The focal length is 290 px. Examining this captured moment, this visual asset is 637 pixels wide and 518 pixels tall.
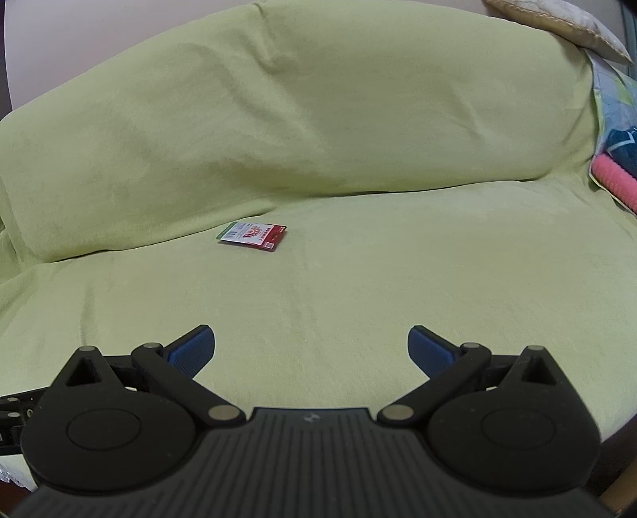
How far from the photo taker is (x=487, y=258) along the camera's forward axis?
410 mm

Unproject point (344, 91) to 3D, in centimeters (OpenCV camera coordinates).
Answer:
(7.2, -33.7, 56.2)

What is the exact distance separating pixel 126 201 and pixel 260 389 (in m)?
0.57

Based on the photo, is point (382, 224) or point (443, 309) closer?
point (443, 309)

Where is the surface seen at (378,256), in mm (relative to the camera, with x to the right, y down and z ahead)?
(111, 8, 474)

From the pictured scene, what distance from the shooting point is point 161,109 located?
0.54 metres

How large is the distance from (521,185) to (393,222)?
0.40m

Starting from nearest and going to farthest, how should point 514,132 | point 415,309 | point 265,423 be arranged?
1. point 265,423
2. point 415,309
3. point 514,132

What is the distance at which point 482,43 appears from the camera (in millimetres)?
477

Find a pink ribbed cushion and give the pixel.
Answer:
[614,183]

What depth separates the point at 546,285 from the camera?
0.33m

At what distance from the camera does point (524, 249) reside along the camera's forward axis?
0.41 metres

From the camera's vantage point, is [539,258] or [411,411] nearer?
[411,411]

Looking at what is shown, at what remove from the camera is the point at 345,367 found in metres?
0.31

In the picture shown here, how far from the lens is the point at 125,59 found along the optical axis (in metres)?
0.47

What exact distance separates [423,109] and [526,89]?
312mm

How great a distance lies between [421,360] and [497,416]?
0.217 feet

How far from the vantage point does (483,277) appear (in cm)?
37.9

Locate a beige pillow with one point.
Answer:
(557, 24)
